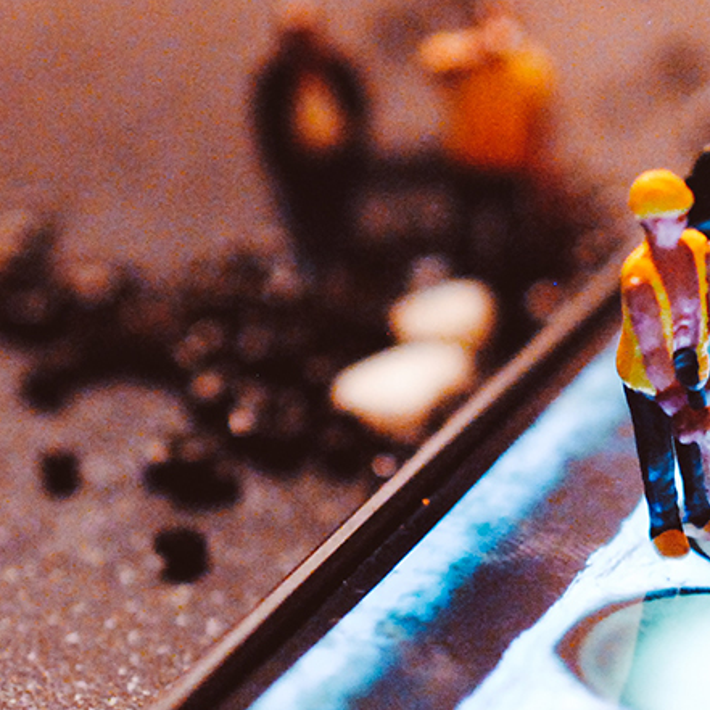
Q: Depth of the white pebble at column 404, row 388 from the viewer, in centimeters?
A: Its depth is about 19.0 cm.
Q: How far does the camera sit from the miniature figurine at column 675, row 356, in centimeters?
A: 15.6 cm or so.
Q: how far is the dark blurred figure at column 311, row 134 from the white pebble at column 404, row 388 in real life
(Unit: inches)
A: Around 0.9 in, point to point.
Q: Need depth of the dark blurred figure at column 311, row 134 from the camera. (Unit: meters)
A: That's 0.203 m.
